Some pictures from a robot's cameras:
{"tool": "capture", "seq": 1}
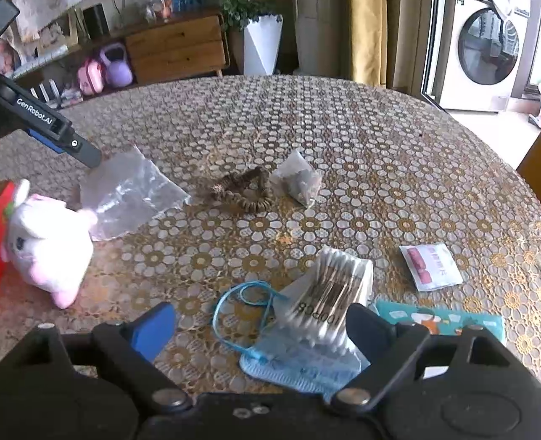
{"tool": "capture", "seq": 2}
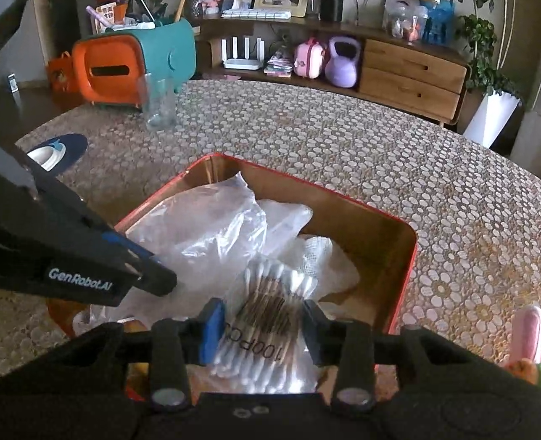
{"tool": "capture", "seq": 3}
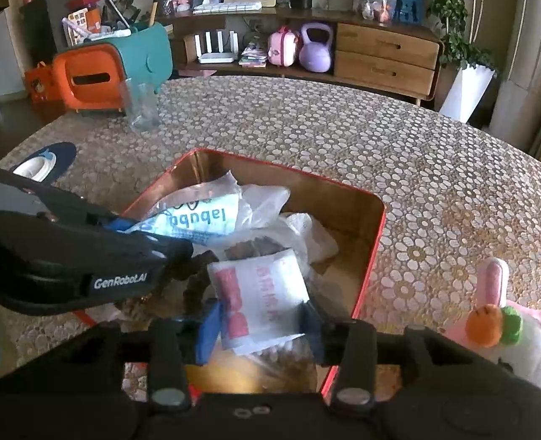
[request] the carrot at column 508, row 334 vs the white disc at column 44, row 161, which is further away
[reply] white disc
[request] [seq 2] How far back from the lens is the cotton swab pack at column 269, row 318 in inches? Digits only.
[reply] 5.2
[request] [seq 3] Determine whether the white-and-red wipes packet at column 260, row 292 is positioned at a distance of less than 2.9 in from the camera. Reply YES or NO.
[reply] NO
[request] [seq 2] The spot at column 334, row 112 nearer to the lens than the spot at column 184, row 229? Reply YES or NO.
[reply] NO
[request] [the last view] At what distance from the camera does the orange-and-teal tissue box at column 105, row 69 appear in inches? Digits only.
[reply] 16.6
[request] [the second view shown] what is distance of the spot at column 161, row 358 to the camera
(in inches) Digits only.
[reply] 2.7
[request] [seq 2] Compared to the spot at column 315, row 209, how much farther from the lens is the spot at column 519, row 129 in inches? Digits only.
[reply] 39.1
